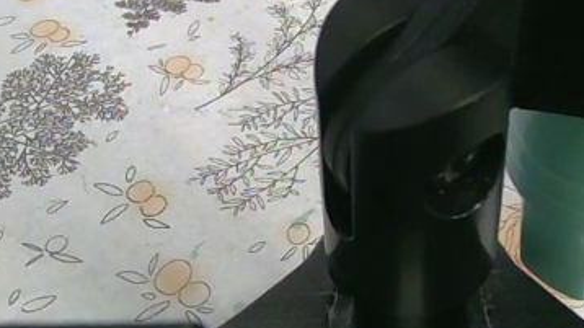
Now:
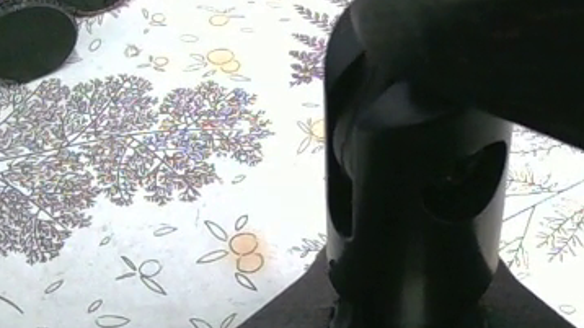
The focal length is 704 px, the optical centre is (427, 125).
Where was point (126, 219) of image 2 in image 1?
[11, 209]
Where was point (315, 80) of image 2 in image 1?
[153, 23]
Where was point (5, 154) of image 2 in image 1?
out of view
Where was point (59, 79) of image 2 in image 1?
out of view
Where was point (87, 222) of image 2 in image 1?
out of view
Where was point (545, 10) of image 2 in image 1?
moved
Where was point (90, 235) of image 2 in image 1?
out of view
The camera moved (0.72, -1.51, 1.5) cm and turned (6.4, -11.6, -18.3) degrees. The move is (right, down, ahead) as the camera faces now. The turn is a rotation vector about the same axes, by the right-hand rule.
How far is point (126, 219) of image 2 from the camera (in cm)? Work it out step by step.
In image 1: (11, 209)
Lens distortion: small
Without the rotation = (11, 209) rotated by (-6.4, 11.6, 18.3) degrees = (164, 174)
Parallax in y = 174 − 219 = -45 px
Pixels from centre = 174 − 125 = 49 px
Depth = (focal length × move down − pixels from centre × move ahead) / parallax = (704 × (-1.51) − 49 × 1.5) / (-45) = (-1063.04 − 73.5) / (-45) = -1136.54 / (-45) = 25.3 cm
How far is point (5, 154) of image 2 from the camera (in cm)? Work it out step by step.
In image 1: out of view, so can't triangulate
Depth by eye ≈ 25.7 cm
